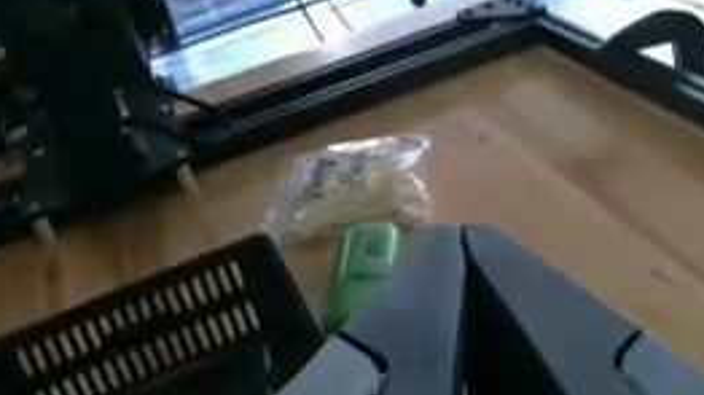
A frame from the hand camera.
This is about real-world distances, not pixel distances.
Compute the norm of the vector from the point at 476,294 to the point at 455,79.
Somewhere around 24.8 inches.
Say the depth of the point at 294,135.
It's about 27.1 inches away.
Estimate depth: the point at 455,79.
27.7 inches from the camera.
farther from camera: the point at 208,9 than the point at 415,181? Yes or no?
yes
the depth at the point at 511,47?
The point at 511,47 sits about 28.3 inches away.
